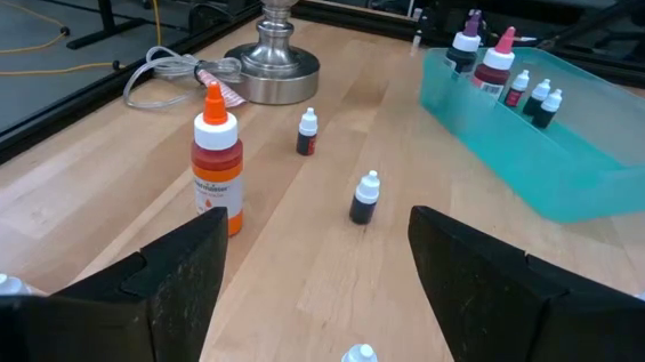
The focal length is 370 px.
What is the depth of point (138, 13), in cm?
345.3
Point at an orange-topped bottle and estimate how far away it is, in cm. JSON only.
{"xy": [215, 145], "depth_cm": 23.3}
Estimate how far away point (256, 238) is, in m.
0.287
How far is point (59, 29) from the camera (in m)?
3.025
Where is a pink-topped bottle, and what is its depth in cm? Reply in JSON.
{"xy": [492, 72], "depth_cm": 38.9}
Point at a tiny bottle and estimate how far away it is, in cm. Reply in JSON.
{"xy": [309, 120], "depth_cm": 35.9}
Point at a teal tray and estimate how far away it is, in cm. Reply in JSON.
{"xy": [573, 166], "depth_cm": 29.2}
